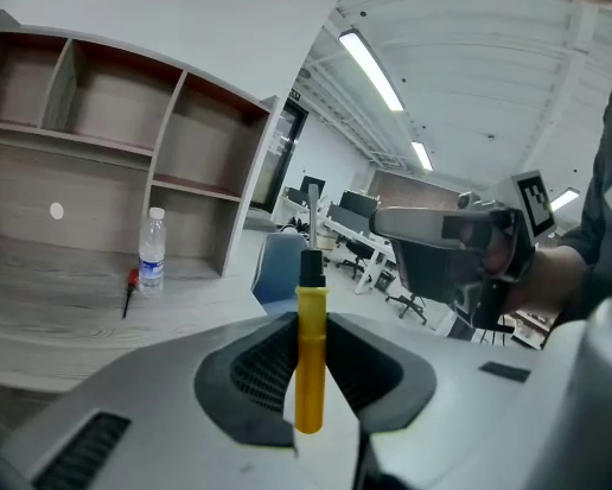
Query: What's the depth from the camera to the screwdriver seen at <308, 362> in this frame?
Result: 0.100 m
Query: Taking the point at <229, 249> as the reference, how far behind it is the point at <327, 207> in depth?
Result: 2.389 m
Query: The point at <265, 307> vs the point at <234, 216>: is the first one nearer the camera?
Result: No
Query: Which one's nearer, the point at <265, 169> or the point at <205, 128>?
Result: The point at <205, 128>
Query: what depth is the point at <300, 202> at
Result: 3.210 m
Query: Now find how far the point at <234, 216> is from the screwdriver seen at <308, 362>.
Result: 0.501 m
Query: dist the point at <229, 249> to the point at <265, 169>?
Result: 3.055 m
